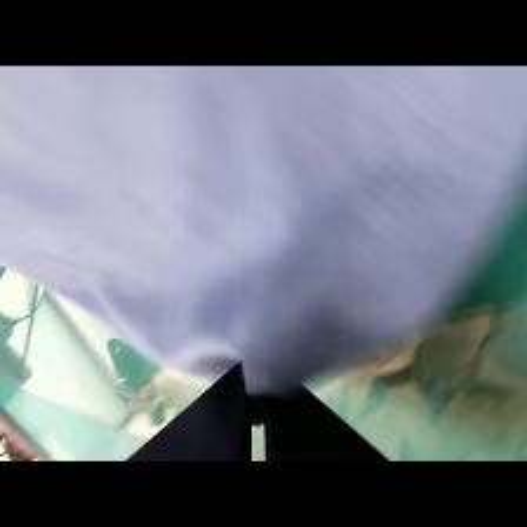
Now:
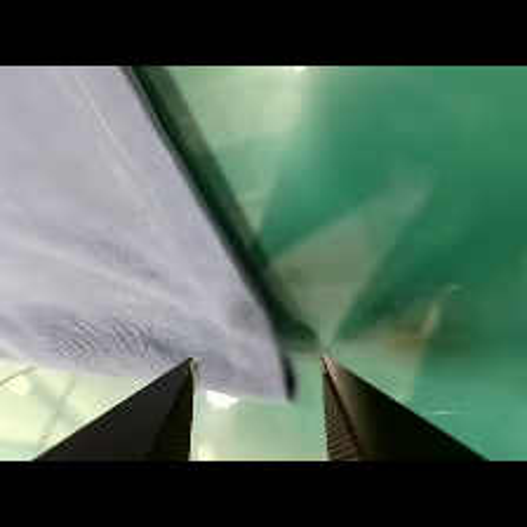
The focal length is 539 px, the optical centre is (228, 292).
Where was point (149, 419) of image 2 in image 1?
on the gripper
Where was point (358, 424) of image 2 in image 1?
on the gripper
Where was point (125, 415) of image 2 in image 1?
on the gripper
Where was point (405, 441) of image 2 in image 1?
on the gripper
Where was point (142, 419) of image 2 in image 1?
on the gripper
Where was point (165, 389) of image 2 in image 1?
on the gripper
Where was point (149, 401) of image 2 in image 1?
on the gripper
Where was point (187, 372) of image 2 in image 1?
on the gripper
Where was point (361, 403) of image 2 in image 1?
on the gripper
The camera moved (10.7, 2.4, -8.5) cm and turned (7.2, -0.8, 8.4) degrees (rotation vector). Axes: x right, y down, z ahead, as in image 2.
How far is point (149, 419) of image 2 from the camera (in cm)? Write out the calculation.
In image 1: it moves with the camera, so can't triangulate
Estimated depth ≈ 12.2 cm
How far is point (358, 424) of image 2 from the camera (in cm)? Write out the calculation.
In image 1: it moves with the camera, so can't triangulate
Estimated depth ≈ 13.6 cm
